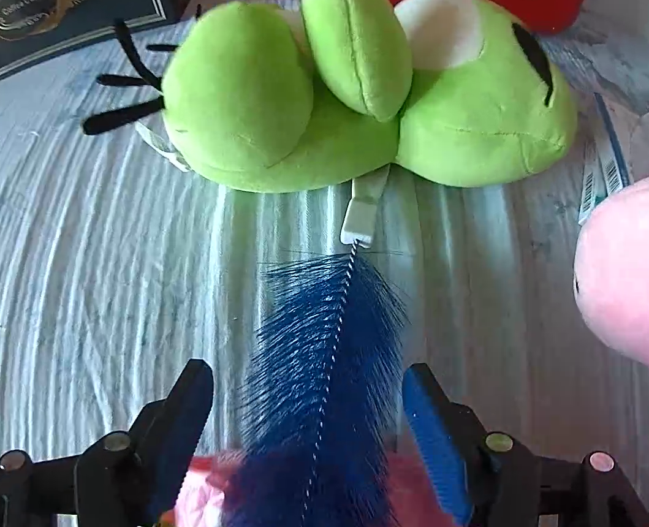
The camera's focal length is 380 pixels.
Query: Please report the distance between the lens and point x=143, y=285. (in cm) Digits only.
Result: 21.9
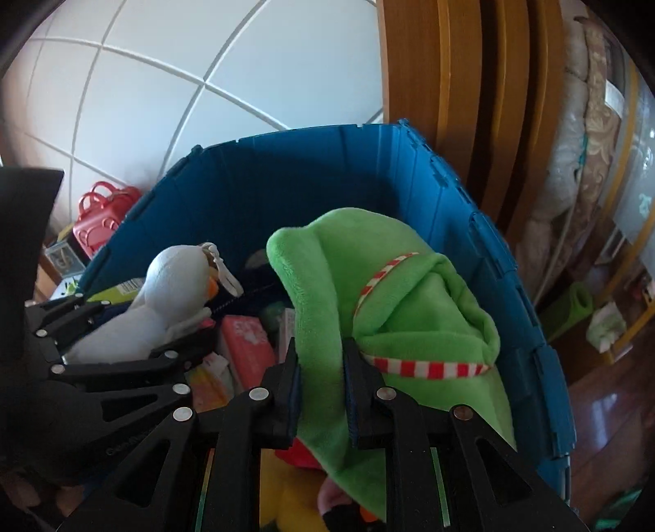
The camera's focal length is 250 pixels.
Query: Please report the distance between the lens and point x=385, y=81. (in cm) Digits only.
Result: 38.3
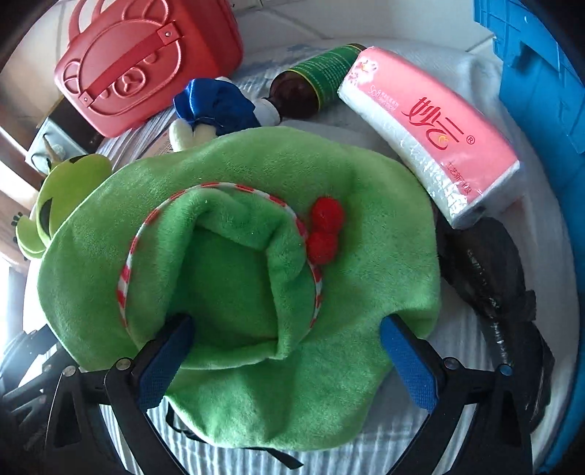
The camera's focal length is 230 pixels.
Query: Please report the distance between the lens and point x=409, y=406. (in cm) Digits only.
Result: 8.6
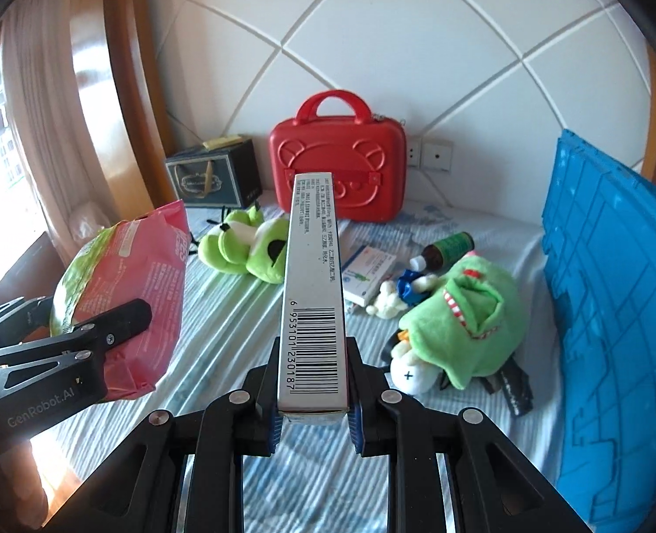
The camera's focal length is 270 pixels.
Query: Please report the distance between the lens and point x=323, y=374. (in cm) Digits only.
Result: 8.3
